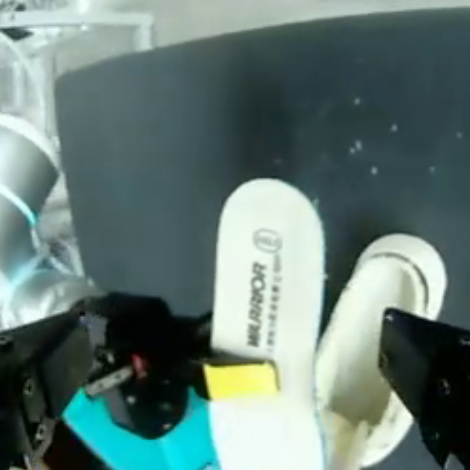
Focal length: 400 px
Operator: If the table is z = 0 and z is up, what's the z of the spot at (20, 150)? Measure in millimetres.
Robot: 184 mm.
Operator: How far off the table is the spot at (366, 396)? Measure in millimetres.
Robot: 32 mm.
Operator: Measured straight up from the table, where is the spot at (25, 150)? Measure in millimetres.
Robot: 179 mm.
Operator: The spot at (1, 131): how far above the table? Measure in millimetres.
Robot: 195 mm.
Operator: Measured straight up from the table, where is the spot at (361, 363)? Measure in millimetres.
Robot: 22 mm.
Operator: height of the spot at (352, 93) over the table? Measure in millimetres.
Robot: 0 mm.
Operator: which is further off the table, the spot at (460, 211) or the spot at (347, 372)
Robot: The spot at (347, 372).
